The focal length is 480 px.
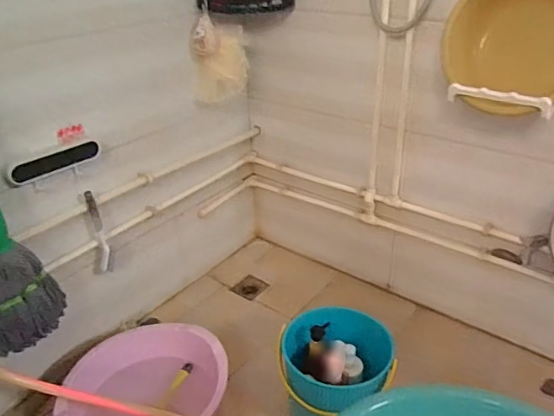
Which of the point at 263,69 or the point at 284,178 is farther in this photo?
the point at 284,178

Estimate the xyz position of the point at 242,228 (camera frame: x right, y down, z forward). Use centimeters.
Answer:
(-13.3, 8.0, 185.5)

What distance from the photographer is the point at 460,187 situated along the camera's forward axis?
133.9 cm

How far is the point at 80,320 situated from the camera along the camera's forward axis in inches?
52.44

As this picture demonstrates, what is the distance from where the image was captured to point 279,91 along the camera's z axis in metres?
1.630

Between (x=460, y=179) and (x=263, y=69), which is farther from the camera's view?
(x=263, y=69)

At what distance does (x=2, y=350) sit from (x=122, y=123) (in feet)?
2.013

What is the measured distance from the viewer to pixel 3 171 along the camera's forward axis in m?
1.037

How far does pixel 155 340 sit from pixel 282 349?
1.294 feet

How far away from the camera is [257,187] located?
1826 millimetres

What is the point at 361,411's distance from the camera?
2.058ft

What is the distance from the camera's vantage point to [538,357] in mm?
1366

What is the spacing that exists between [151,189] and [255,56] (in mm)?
545

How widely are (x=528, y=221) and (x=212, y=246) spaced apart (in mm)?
990

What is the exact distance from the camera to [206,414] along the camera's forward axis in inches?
41.46

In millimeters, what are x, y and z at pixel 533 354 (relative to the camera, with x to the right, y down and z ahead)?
(742, 423, 1378)

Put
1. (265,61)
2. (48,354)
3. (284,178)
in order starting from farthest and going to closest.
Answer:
1. (284,178)
2. (265,61)
3. (48,354)

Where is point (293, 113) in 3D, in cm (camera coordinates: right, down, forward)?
(5.7, -33.1, 166.6)

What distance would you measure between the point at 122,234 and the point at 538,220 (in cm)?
112.1

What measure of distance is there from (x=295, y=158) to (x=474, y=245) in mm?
667

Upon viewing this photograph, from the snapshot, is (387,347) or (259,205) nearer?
(387,347)

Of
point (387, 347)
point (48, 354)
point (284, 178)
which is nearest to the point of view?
point (387, 347)

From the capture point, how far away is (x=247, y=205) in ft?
6.025
